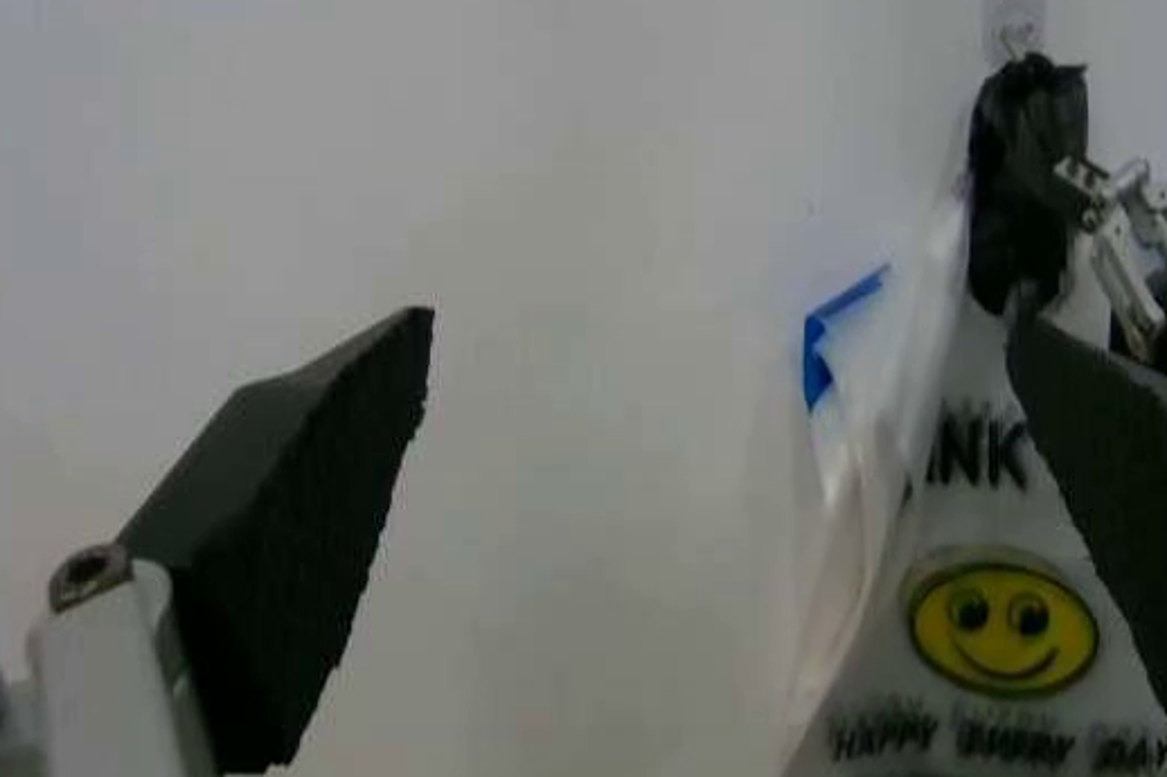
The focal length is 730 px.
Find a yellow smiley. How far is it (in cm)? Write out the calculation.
Location: (999, 622)
Endpoints: (909, 621), (1096, 621)
Apparent span = 1096 − 909 = 187 px
True span ≈ 11.0 cm
Depth = focal length × true span ÷ apparent span = 730 × 11.0 ÷ 187 = 42.9 cm
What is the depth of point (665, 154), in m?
0.447
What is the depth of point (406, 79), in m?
0.429
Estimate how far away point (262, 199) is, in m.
0.425
